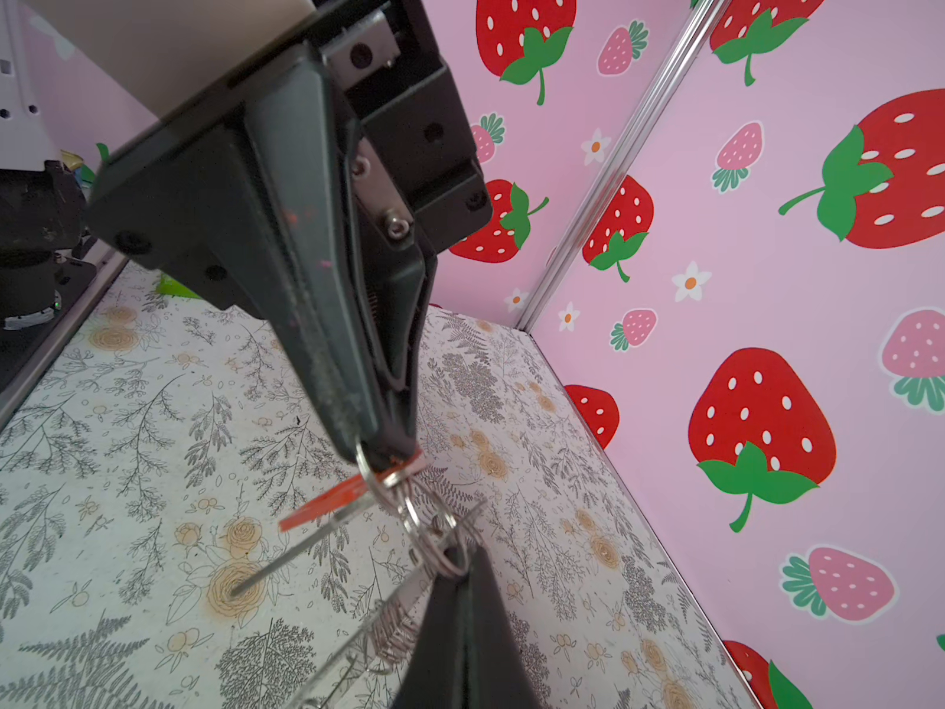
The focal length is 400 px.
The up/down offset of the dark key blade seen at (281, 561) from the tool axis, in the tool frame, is 20 centimeters down.
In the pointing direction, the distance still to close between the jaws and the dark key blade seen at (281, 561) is 15 centimeters.
